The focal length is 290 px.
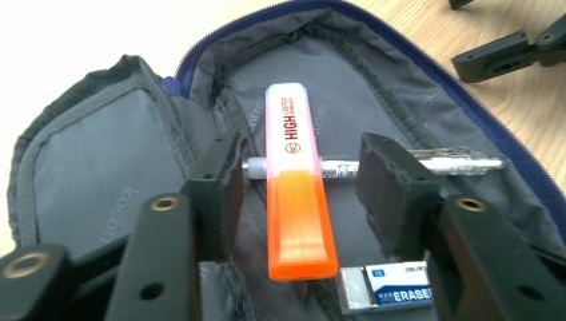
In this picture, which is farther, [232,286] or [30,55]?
[30,55]

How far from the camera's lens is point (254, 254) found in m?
0.137

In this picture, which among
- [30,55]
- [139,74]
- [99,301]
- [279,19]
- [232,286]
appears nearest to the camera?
[99,301]

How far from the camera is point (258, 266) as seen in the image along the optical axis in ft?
0.439

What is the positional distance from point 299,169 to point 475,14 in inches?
9.15

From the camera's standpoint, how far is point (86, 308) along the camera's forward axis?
0.060 meters

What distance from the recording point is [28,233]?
0.139 m

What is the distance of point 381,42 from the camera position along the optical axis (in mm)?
179

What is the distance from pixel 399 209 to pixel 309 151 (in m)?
0.059

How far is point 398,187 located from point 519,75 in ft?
0.673

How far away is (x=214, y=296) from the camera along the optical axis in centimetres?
11.5

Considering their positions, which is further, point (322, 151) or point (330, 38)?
point (330, 38)

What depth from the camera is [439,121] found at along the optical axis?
0.568ft

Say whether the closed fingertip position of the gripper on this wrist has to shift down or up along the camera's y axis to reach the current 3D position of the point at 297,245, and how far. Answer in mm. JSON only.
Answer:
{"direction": "down", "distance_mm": 27}

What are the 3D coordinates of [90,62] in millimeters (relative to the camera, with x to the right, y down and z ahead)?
(-144, -74, 215)

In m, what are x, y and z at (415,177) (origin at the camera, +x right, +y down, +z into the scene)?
(0.035, 0.004, 0.076)

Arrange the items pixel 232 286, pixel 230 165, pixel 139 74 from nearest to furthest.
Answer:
1. pixel 230 165
2. pixel 232 286
3. pixel 139 74

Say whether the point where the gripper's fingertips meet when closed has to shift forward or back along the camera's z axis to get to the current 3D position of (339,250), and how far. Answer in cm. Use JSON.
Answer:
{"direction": "forward", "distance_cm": 3.6}

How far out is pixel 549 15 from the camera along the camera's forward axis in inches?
9.43

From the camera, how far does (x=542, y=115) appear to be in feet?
0.635

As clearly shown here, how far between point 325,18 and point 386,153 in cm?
13.1

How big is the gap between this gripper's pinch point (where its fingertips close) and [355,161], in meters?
0.048

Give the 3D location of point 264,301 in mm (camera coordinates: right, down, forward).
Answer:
(-8, 60, 124)

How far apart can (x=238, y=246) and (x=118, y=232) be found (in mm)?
55

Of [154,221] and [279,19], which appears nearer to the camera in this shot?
[154,221]

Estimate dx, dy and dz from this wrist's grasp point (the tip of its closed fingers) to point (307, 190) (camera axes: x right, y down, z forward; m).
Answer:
(0.000, 0.010, 0.005)

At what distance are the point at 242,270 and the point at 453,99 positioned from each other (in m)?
0.151
